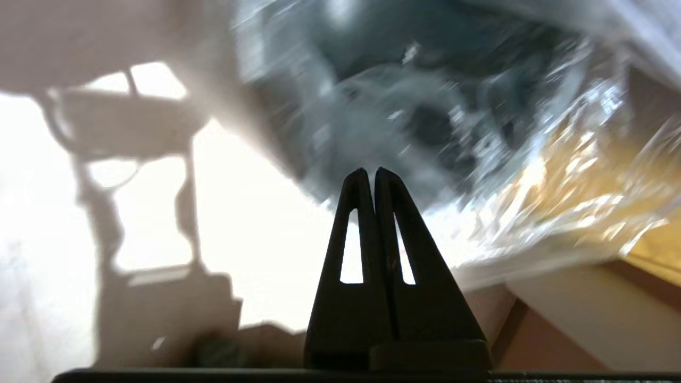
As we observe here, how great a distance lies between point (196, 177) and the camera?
454 mm

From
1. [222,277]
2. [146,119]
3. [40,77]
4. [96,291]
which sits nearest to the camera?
[40,77]

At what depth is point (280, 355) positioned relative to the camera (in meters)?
0.689

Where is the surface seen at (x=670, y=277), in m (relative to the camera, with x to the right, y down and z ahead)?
(0.525, 0.134, 0.534)

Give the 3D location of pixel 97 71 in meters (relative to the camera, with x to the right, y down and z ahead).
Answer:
(-0.248, -0.125, 0.358)

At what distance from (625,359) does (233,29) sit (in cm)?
78.2

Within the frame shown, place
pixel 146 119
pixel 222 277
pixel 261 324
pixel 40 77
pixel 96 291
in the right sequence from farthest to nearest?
1. pixel 261 324
2. pixel 222 277
3. pixel 96 291
4. pixel 146 119
5. pixel 40 77

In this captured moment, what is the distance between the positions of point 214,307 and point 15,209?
0.291 m

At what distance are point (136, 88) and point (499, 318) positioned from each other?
1.091m

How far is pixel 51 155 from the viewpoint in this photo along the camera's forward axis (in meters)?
0.370

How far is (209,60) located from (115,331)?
403 millimetres

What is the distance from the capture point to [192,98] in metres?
0.411

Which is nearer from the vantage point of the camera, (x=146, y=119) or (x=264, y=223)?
(x=146, y=119)

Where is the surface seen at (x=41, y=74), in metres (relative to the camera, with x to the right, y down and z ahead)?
(-0.288, -0.115, 0.338)

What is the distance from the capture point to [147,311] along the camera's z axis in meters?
0.506

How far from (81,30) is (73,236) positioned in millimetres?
236

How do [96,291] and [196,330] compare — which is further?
[196,330]

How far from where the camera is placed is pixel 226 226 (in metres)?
0.506

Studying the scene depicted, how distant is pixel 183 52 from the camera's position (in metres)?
0.387

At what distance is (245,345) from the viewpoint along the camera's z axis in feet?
2.067

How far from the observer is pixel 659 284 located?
2.082ft

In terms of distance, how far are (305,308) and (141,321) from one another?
268mm
